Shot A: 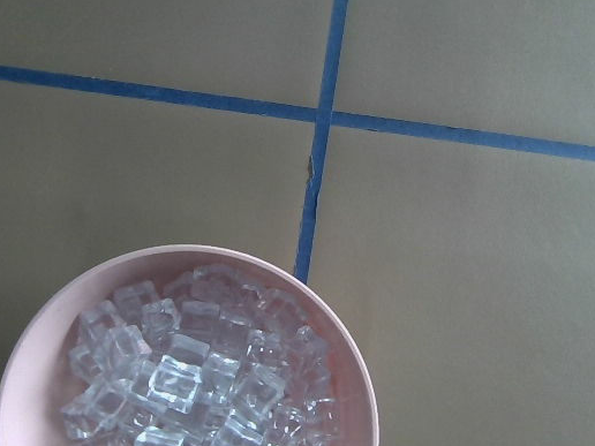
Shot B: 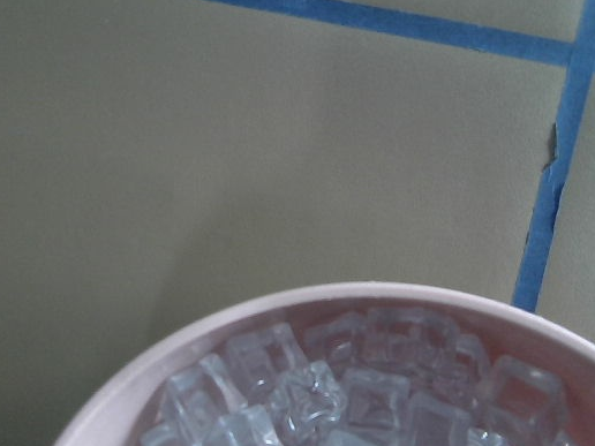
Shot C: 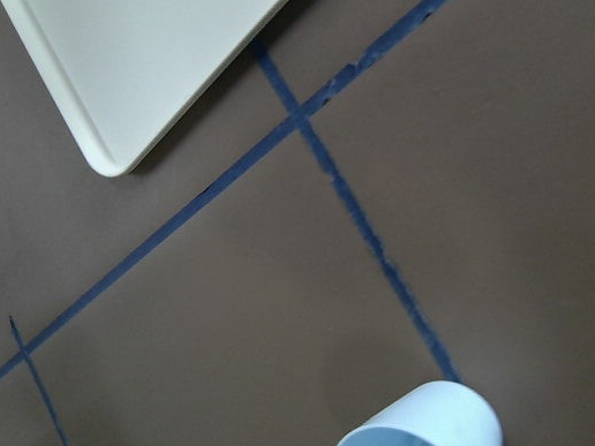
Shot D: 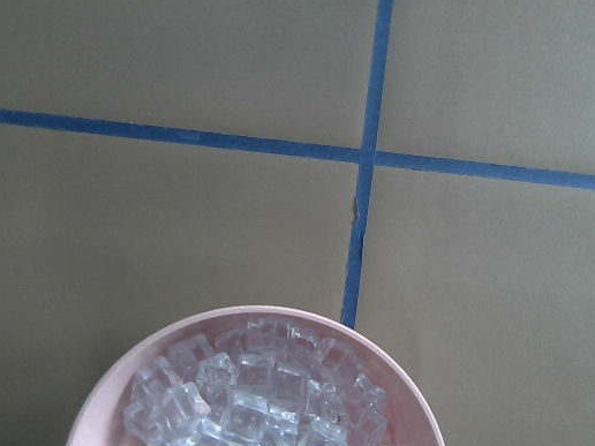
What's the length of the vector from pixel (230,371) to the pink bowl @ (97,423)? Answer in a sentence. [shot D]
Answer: The pink bowl @ (97,423) lies at a distance from pixel (230,371) of about 77 millimetres.
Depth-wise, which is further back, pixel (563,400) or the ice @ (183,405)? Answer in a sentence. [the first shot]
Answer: Of pixel (563,400) and the ice @ (183,405), the one farther from the camera is pixel (563,400).
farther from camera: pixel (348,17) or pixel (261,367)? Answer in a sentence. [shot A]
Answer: As for pixel (348,17) and pixel (261,367), the farther away is pixel (348,17).
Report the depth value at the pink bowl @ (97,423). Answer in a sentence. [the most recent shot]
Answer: Relative to the camera, the pink bowl @ (97,423) sits at a depth of 292 millimetres.
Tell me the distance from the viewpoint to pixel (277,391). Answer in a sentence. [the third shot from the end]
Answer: The estimated depth of pixel (277,391) from the camera is 176 millimetres.
